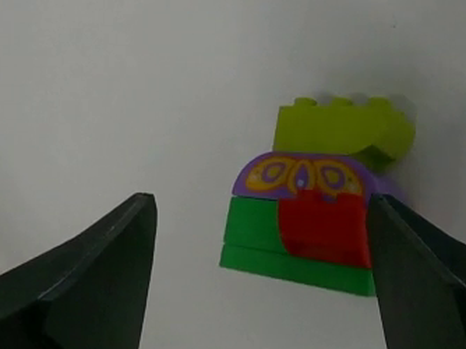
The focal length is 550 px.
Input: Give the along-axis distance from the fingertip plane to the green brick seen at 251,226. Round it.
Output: approximately 3 cm
